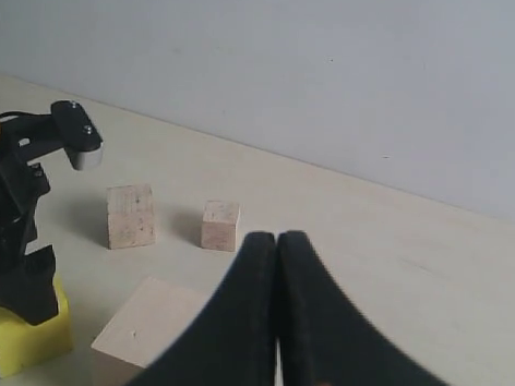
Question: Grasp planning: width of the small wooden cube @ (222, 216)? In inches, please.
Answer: Somewhere near 1.4 inches.

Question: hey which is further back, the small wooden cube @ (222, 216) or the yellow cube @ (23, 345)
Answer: The small wooden cube is further away.

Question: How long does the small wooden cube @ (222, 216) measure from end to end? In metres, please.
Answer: Around 0.053 metres long.

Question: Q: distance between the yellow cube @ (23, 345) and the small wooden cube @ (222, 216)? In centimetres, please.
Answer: About 23.2 centimetres apart.

